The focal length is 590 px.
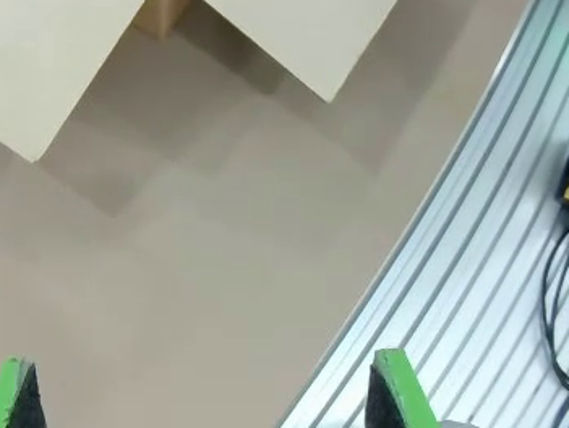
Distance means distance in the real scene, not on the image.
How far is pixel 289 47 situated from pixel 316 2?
3.5cm

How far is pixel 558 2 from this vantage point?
0.674 metres

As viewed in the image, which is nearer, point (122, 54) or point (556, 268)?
point (122, 54)

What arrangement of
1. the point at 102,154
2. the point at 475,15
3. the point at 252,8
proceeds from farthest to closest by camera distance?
the point at 475,15, the point at 102,154, the point at 252,8

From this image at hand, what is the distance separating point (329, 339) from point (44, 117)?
0.245 m

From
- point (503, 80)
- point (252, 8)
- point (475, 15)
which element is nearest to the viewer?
point (252, 8)

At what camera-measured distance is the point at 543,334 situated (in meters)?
0.620

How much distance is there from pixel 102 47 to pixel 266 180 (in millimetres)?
154

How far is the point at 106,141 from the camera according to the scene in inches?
15.36

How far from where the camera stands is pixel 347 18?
343 millimetres

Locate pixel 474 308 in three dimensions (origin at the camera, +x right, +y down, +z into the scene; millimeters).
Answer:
(203, 99, 600)

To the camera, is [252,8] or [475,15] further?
[475,15]

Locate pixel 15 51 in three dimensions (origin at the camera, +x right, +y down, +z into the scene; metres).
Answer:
(-0.152, -0.094, 0.302)

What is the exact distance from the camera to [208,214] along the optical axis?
1.319 ft

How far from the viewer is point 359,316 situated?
22.39 inches

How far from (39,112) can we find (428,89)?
0.953ft

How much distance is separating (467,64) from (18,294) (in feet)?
1.267

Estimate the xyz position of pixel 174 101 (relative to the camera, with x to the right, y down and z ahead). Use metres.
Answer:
(-0.076, -0.079, 0.403)

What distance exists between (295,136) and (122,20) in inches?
6.25

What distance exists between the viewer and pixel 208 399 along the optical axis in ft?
1.285

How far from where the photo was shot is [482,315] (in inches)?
23.69

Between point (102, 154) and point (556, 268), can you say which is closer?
point (102, 154)

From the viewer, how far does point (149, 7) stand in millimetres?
338
